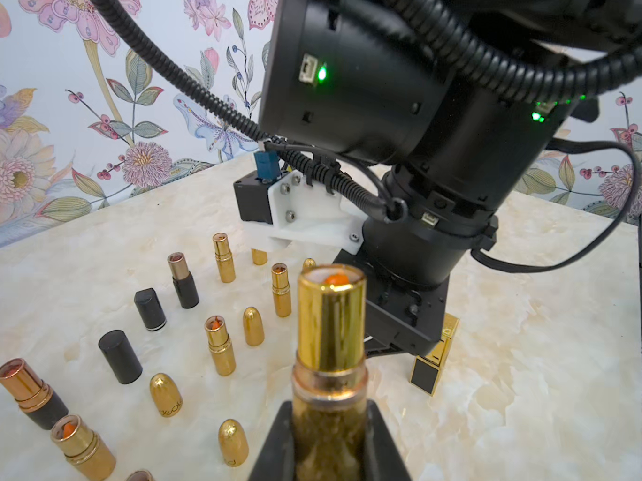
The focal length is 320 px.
What's the camera depth reading for the spot at (72,164)? Round it.
=> about 52 centimetres
Check whether the distance from the camera to the spot at (217,226) is below 28 centimetres. (yes/no)
=> no
So how far away from us is the spot at (447,138) in this picture? Round it.
=> about 12 centimetres
Need to know if the spot at (29,135) is further from the camera than the spot at (329,437). (yes/no)
=> yes
What's the z-distance of the spot at (503,278) from the camera? Round it.
=> about 40 centimetres
What's the depth of the spot at (609,291) in this frame? Round it.
=> about 38 centimetres
need distance the spot at (329,437) to the spot at (609,291)
Round it.
=> about 47 centimetres
